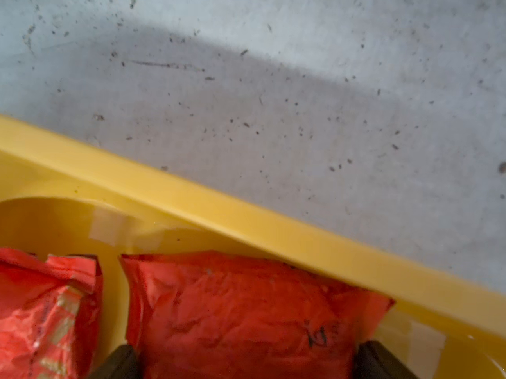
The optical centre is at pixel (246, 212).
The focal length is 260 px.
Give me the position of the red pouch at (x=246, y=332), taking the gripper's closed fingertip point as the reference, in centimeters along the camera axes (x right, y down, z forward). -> (0.0, -1.6, -1.6)
